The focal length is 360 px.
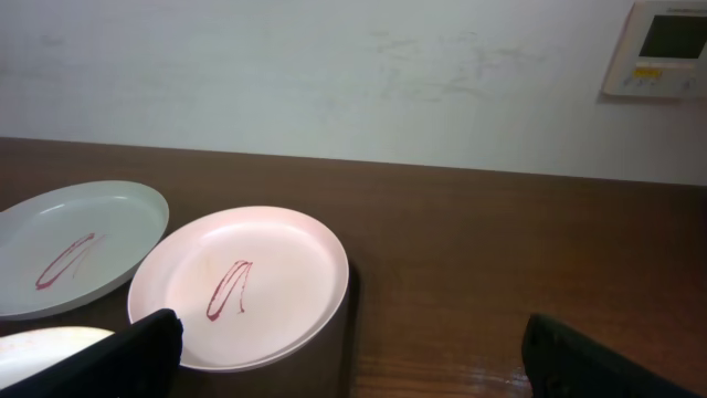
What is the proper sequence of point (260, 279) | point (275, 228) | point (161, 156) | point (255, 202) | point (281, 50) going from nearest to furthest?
point (260, 279) < point (275, 228) < point (255, 202) < point (281, 50) < point (161, 156)

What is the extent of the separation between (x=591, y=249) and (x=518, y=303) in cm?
15.7

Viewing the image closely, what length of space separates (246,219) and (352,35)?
1.073ft

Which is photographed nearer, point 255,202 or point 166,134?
point 255,202

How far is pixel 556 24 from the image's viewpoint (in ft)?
1.654

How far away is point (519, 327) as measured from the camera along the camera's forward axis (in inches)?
12.45

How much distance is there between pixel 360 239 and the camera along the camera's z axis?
1.399 feet

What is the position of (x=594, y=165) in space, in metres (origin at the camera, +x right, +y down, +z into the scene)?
(0.412, -0.055, 0.598)

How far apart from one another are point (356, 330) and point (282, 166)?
0.360 m

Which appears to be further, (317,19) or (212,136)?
(212,136)

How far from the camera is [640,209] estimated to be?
519 millimetres

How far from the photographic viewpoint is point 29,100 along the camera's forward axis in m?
0.629

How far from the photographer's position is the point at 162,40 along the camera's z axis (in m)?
0.563

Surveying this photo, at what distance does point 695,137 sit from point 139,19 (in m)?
0.887

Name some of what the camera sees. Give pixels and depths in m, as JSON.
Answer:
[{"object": "back white plate", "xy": [83, 238], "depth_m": 0.376}, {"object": "wall panel", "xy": [660, 46], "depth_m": 0.495}]

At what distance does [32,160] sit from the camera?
1.918ft

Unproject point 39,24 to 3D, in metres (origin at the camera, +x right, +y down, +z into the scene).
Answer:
(-0.496, -0.275, 0.567)

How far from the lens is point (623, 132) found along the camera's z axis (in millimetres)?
566
